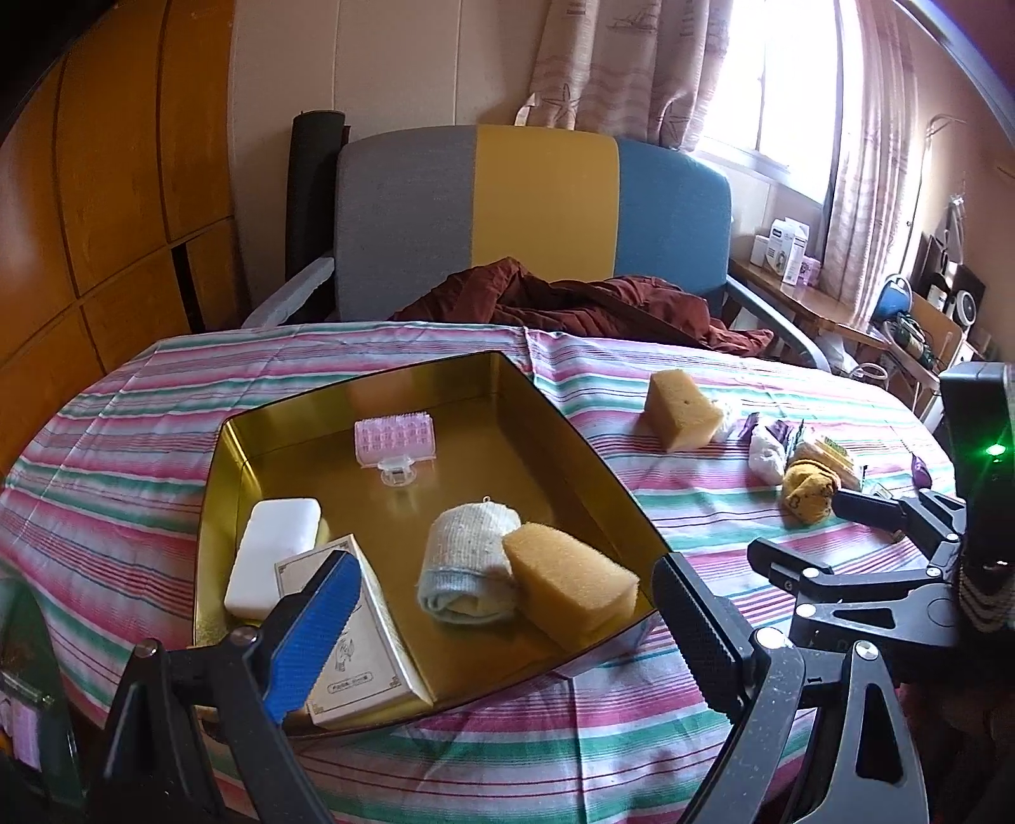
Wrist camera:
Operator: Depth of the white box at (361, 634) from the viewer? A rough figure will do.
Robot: It's roughly 16 centimeters from the lens.
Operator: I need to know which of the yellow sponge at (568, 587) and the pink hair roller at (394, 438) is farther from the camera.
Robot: The farther one is the pink hair roller.
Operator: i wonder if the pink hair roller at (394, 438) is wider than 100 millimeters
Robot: No.
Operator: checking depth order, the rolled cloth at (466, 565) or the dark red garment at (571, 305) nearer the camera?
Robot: The rolled cloth, by the look of it.
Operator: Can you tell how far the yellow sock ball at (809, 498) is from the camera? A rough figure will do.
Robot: Maybe 27 centimeters.
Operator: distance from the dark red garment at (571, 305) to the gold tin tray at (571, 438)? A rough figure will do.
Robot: 42 centimeters
